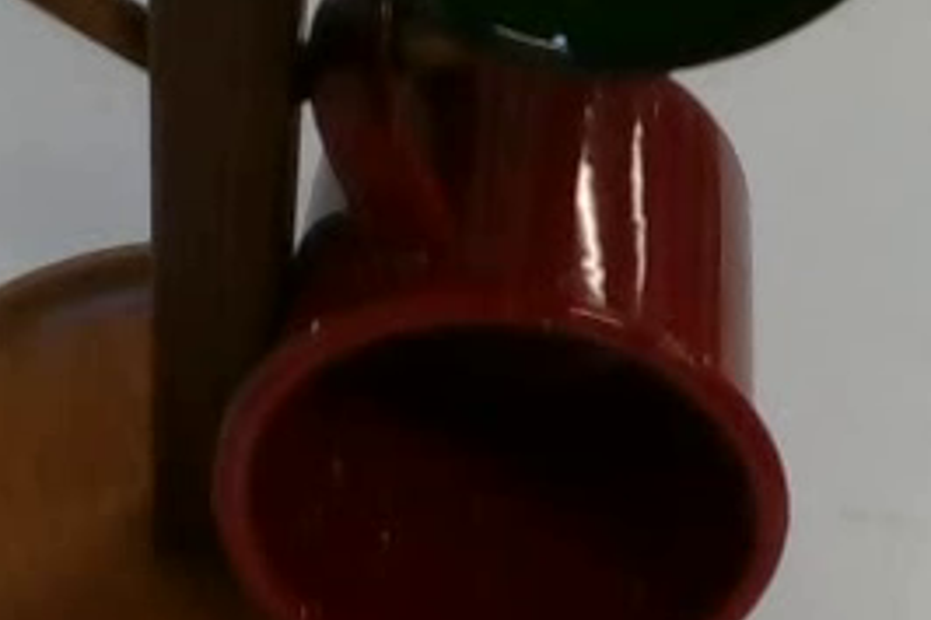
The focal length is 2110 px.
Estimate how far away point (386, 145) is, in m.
0.339
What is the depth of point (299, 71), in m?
0.339
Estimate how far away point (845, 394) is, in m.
0.515
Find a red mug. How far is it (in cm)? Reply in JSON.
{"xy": [502, 485], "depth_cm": 43.2}
